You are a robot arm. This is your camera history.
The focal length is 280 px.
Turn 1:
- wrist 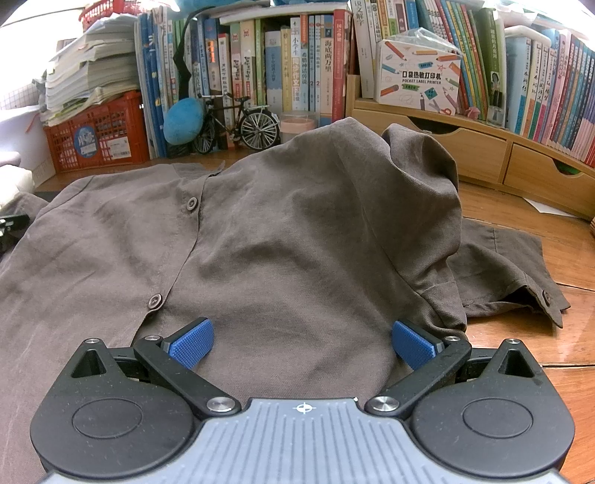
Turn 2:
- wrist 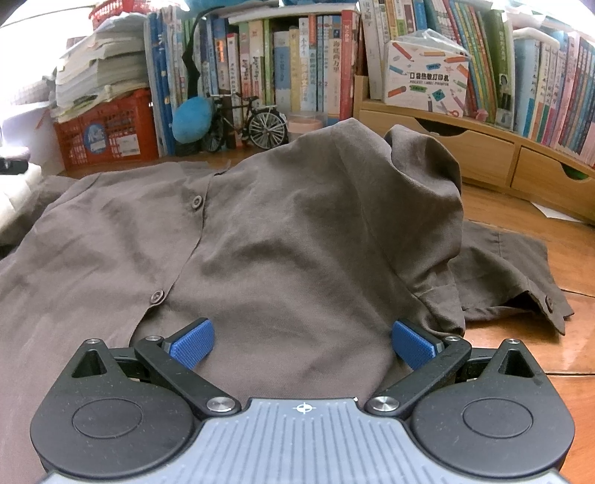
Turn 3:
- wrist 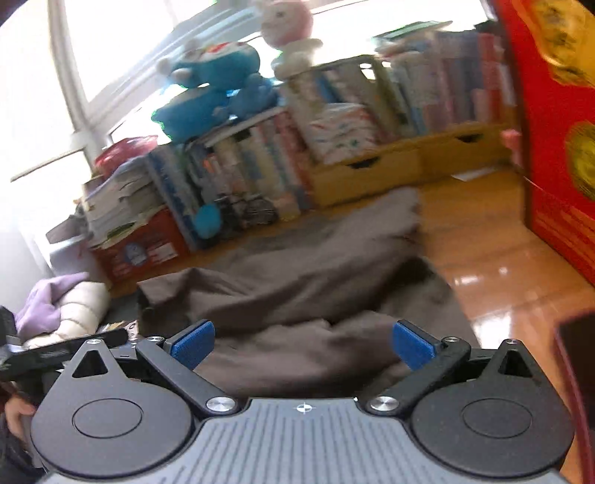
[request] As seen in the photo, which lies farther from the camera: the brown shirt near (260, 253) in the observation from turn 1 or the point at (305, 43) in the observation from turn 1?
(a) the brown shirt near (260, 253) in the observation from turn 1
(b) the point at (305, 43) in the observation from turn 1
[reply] b
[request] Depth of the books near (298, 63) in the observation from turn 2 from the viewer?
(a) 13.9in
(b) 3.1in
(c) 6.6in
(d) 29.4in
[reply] a
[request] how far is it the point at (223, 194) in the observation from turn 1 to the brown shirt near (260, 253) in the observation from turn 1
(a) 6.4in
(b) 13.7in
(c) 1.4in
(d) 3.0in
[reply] d
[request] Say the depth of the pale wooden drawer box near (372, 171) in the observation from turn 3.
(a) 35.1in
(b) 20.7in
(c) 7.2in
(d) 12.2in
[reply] b
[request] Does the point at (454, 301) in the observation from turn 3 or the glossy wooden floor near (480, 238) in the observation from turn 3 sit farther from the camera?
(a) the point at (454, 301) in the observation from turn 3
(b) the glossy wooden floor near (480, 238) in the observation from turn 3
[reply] b
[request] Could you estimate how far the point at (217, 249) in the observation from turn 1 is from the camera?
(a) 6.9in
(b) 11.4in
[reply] a
